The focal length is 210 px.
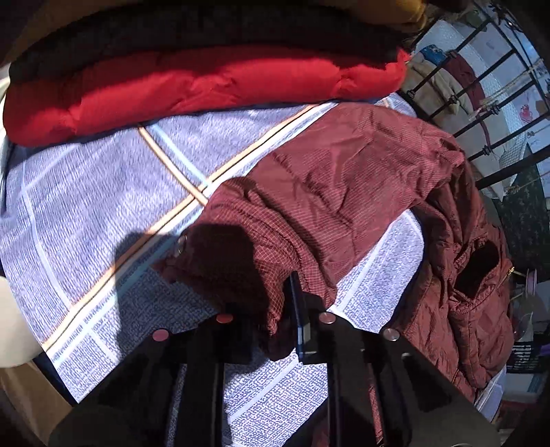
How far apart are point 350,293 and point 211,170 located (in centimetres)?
18.1

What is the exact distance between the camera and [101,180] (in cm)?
15.6

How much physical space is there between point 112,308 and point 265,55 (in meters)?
0.268

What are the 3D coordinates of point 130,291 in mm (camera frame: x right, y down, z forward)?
(-121, 57, 140)

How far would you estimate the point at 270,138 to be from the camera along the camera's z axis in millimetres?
215

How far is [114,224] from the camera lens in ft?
0.498

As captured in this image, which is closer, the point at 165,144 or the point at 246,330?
the point at 246,330

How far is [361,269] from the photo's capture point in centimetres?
20.3

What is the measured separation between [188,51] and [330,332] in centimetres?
22.0

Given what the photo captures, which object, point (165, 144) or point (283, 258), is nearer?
point (283, 258)

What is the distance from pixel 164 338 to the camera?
0.066m

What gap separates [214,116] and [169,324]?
209 mm

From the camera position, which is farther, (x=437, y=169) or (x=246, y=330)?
(x=437, y=169)

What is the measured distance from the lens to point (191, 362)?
2.15 inches

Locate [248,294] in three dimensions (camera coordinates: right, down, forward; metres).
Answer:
(-0.015, 0.040, 0.114)

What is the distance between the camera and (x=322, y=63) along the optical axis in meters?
0.181

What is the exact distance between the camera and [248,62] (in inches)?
6.08
